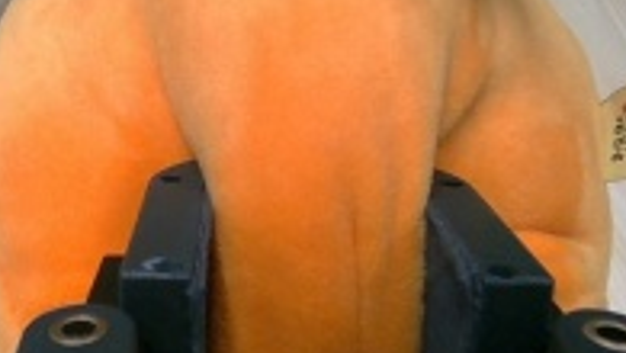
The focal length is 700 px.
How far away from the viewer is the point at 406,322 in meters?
0.090

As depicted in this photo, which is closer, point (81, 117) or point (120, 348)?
point (120, 348)

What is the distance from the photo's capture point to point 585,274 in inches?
4.15

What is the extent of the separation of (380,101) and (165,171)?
30 millimetres

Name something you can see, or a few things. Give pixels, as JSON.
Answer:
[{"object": "small fabric label", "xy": [624, 129]}]

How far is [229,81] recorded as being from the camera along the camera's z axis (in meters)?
0.086

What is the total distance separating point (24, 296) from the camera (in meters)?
0.091

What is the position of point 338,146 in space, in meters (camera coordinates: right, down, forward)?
(0.003, -0.004, 0.087)

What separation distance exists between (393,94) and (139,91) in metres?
0.034

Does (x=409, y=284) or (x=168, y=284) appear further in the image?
(x=409, y=284)

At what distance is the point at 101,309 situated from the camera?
0.222 feet

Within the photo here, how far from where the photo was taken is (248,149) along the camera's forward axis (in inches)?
3.36

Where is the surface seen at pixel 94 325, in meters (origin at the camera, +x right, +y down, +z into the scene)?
(-0.021, 0.015, 0.066)

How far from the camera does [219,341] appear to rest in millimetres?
86

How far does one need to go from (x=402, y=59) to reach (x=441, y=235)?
0.88 inches

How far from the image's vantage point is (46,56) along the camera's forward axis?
0.311ft

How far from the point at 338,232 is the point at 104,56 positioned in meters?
0.040
